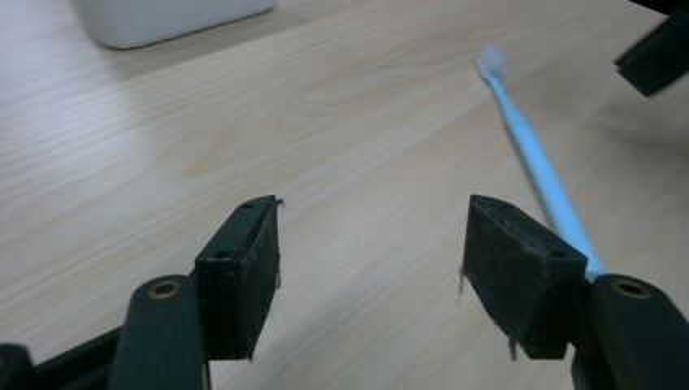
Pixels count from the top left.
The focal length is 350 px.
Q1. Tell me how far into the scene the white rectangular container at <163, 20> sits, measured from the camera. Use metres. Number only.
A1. 0.239

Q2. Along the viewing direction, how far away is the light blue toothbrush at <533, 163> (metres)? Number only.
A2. 0.202

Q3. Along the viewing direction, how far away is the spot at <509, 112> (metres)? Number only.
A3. 0.232

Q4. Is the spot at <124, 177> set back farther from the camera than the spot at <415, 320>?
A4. yes

